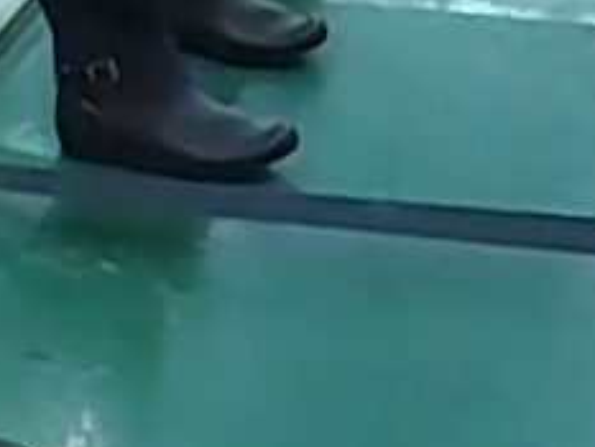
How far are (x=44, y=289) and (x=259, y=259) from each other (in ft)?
0.674

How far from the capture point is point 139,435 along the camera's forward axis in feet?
4.194

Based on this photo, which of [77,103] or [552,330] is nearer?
[552,330]

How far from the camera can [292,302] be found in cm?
146.4

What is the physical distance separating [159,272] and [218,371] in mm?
184

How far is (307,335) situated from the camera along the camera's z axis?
55.96 inches

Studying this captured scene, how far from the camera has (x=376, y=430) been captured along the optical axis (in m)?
1.304

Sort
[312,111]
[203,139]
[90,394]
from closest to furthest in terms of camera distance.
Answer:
[90,394] → [203,139] → [312,111]

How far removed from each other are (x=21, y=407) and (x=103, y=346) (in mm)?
133

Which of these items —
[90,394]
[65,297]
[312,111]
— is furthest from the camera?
[312,111]

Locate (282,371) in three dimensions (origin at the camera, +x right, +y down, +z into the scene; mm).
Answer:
(-13, 127, 1391)

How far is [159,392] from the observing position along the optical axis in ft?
4.439

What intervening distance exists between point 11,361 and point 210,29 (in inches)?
27.19

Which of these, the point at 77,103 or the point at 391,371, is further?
the point at 77,103

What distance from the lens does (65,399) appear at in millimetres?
1336

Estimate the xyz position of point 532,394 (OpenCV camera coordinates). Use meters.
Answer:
(0.190, 0.139, 1.329)

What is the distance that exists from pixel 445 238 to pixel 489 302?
6.9 cm

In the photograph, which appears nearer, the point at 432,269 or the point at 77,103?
the point at 432,269

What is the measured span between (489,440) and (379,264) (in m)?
0.242

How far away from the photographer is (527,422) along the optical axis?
129.1 centimetres

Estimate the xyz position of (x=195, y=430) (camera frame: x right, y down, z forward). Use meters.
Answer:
(-0.081, 0.164, 1.275)

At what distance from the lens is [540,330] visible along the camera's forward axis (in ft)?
4.684

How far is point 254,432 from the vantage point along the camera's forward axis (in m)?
1.294
